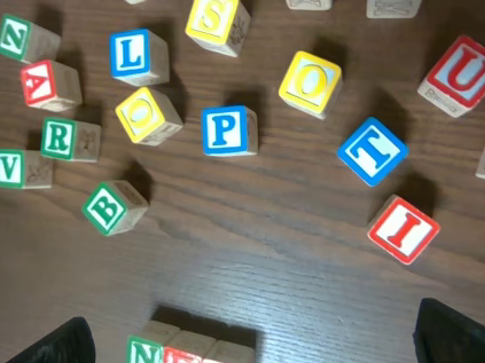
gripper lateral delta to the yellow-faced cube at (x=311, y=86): right by 4.0 centimeters
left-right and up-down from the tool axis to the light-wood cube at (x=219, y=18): left by 1.6 centimeters, up by 8.1 centimeters
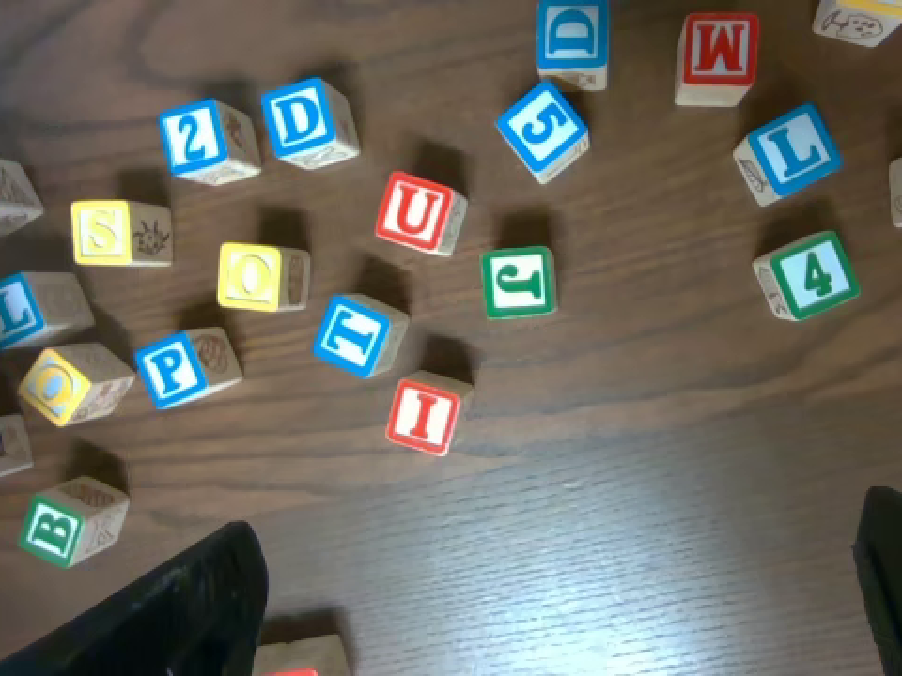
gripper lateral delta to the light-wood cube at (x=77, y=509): left by 23.3 centimeters
